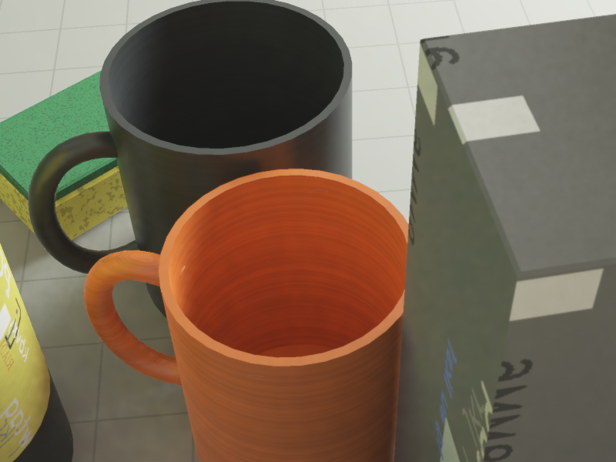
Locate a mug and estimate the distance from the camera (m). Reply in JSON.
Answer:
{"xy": [275, 299], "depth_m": 0.378}

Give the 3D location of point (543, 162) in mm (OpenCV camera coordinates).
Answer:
(45, -13, 189)

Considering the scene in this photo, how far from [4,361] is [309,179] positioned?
0.113 metres

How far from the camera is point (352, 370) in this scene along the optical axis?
288 millimetres

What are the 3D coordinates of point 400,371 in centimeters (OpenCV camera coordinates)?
(2.9, 4.4, 30.9)

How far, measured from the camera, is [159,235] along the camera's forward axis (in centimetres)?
37.2

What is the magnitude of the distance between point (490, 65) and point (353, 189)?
12.1 centimetres

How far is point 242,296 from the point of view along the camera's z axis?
0.369 m

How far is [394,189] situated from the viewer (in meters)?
0.465

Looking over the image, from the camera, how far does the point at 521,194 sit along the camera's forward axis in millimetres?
184

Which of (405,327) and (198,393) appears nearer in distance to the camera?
(405,327)

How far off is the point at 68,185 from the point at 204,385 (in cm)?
15.8

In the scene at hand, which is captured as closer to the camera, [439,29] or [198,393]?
[198,393]

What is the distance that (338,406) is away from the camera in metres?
0.298

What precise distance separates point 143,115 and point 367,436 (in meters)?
0.164

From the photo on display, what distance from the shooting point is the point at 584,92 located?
0.667 feet

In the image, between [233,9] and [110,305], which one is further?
[233,9]

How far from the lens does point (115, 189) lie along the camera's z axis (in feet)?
1.471
